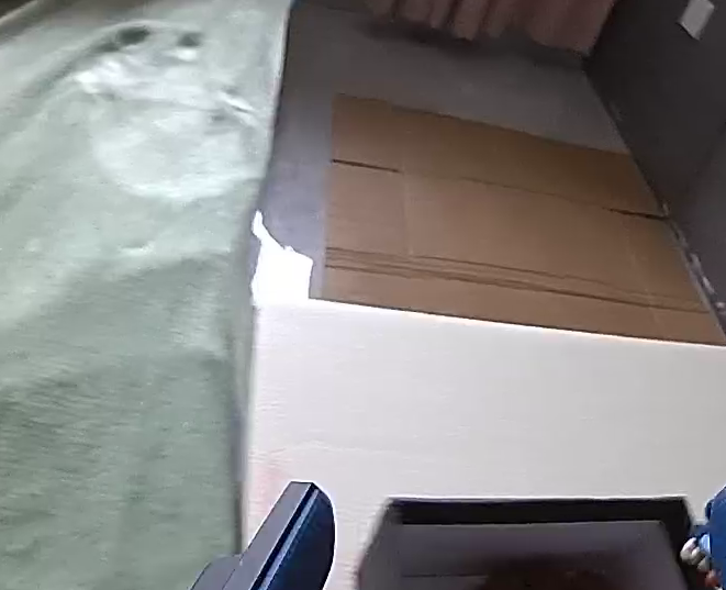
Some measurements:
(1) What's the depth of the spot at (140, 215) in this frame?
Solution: 0.333 metres
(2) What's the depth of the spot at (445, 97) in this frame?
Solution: 1.421 metres
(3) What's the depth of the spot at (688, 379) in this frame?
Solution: 0.323 metres
